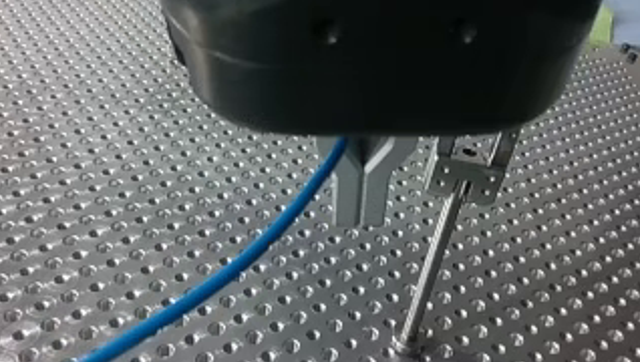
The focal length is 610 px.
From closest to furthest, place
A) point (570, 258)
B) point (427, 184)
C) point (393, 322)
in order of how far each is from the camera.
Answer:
point (427, 184) < point (393, 322) < point (570, 258)

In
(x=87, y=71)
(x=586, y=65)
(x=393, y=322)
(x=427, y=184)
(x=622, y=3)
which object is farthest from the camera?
(x=622, y=3)

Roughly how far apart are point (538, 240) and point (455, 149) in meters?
0.19

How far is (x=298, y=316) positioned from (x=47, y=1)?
1.592 ft

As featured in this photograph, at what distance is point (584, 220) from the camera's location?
0.45 metres

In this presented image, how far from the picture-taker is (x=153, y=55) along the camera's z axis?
57.0cm

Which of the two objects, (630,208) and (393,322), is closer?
(393,322)

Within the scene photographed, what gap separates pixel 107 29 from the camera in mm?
604

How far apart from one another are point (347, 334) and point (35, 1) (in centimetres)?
51.3

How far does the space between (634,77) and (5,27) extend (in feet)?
2.17

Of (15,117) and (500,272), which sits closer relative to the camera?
(500,272)

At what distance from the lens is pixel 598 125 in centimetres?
58.0

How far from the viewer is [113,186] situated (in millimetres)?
408

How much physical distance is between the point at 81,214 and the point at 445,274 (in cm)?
22.9

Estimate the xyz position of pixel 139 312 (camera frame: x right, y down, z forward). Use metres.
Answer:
(-0.095, 0.070, 0.324)

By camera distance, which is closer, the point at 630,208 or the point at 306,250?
the point at 306,250

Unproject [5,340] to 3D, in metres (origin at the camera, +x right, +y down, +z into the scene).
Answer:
(-0.152, 0.077, 0.296)

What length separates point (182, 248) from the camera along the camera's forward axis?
0.36 metres

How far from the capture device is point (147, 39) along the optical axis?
59.9cm

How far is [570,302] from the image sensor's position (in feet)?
1.24

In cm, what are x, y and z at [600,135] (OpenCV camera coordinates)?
(25.6, -4.1, 56.1)

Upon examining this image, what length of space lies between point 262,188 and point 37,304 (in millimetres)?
162

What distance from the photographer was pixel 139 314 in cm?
32.4
